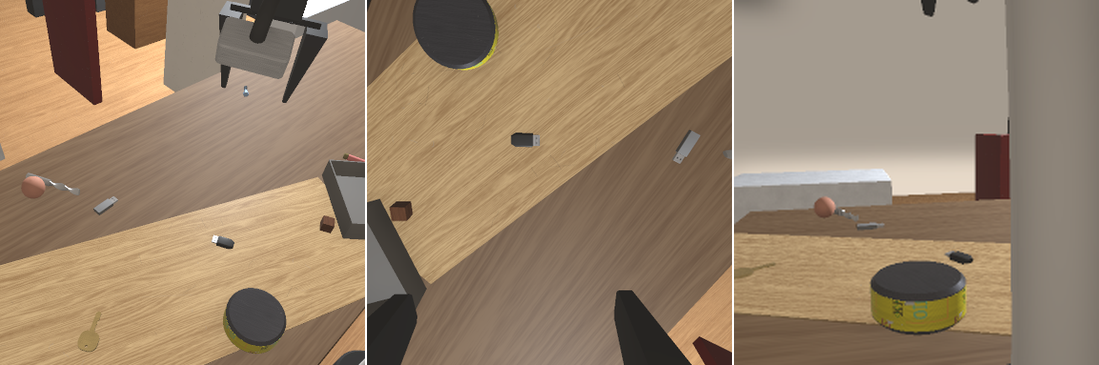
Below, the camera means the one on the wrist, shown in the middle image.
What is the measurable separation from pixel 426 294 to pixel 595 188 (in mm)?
313

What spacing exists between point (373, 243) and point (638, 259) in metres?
0.396

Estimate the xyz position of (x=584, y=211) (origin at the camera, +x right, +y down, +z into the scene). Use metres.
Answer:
(0.052, 0.042, 0.419)

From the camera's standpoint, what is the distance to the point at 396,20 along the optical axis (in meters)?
0.329

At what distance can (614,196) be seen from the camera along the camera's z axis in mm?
412

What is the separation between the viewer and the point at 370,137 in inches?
14.57

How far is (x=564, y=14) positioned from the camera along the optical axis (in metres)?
0.330

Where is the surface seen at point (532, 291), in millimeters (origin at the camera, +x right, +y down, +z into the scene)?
(-26, 175, 464)

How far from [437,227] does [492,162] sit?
0.421 feet

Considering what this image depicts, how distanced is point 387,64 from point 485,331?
0.425m

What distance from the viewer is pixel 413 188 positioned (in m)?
0.395

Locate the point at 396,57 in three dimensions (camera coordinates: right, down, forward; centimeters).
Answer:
(-18.0, -14.7, 34.1)

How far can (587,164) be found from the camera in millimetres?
392

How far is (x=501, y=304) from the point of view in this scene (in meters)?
0.470

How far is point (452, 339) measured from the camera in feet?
1.613

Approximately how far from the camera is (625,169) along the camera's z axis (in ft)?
1.310
